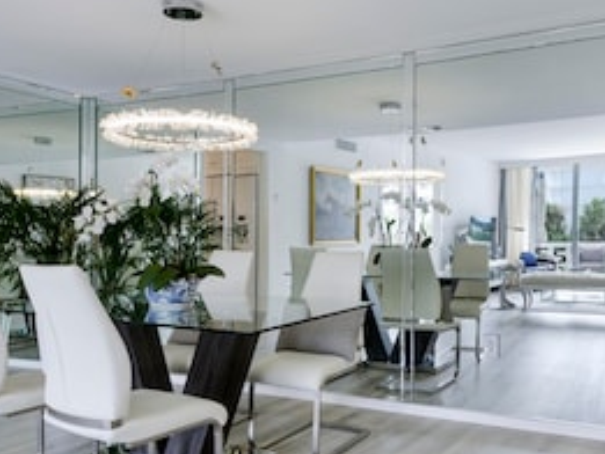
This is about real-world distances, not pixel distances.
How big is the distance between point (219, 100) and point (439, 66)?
5.77 ft

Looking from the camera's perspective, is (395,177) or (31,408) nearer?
(31,408)

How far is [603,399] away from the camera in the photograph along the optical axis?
3.94 metres

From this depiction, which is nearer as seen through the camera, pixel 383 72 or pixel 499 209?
pixel 383 72

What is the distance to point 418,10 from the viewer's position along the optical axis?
3428 millimetres

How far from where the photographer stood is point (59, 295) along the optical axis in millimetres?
2420

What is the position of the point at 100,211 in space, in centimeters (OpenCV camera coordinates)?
(-90, -6, 317)

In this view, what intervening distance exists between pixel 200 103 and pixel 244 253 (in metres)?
1.43

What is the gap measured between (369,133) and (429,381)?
1.83m

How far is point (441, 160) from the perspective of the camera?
443 centimetres

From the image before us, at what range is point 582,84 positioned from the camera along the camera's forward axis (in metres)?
4.16

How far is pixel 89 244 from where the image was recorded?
3.24 meters

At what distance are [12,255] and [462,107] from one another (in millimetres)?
3177

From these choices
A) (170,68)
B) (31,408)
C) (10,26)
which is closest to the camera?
(31,408)

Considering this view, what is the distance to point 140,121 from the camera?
400 centimetres

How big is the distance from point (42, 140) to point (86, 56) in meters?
1.26

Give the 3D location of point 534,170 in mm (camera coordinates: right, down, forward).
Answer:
(1888, -457, 5049)

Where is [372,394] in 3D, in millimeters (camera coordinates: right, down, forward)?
(495, 1144, 4354)

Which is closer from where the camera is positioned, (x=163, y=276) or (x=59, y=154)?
(x=163, y=276)

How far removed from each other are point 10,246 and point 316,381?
2281mm

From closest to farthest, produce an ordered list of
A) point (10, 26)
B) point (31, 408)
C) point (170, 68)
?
point (31, 408), point (10, 26), point (170, 68)

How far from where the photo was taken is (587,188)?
13.6 ft

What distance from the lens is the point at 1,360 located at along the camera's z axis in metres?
2.81
